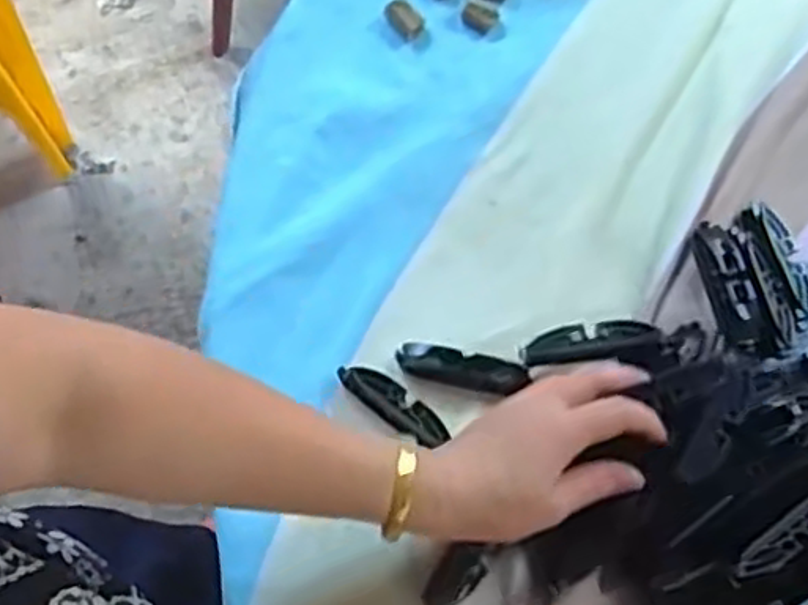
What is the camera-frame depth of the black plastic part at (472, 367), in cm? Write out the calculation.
Edges: (396, 354), (528, 385)
True size across the view ≈ 7.9 cm
Size in pixels = sqrt((528 - 396)^2 + (385 - 354)^2) = 136 px
Focal length ≈ 940 px
Depth = focal length * true size / size in pixels = 940 * 7.9 / 136 = 54.6 cm
